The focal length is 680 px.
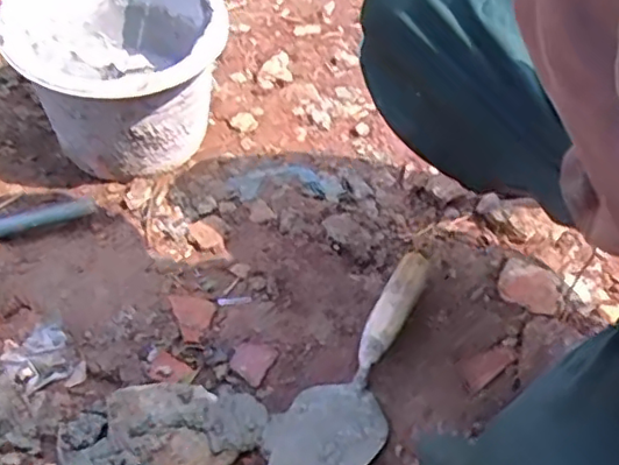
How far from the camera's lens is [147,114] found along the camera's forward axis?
0.752 m

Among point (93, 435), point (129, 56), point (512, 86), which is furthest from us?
point (129, 56)

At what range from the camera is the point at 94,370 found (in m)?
0.694

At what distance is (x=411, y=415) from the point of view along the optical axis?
659 millimetres

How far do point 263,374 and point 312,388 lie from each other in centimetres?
5.3

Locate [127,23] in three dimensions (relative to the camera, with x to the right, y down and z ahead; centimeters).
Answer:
(-24.7, -28.3, 90.9)

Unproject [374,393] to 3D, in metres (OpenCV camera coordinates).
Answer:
(0.062, 0.155, 0.671)

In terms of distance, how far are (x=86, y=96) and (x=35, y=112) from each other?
301 millimetres

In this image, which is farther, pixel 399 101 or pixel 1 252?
pixel 1 252

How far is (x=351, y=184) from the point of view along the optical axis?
2.808 feet

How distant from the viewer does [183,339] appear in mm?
696

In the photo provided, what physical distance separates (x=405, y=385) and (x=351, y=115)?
406mm

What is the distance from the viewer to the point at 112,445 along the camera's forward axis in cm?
60.0

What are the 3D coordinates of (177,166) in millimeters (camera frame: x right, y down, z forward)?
(-170, -85, 867)

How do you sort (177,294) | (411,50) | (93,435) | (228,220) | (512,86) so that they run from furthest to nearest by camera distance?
1. (228,220)
2. (177,294)
3. (93,435)
4. (411,50)
5. (512,86)

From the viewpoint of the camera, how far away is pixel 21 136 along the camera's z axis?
912mm

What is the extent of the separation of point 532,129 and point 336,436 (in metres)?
0.317

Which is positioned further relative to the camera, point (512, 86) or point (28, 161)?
point (28, 161)

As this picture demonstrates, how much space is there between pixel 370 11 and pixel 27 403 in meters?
0.494

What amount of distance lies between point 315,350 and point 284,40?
21.79 inches

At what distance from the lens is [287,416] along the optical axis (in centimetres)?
64.4

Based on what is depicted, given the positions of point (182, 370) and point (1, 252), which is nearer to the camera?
point (182, 370)

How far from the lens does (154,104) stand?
740 mm
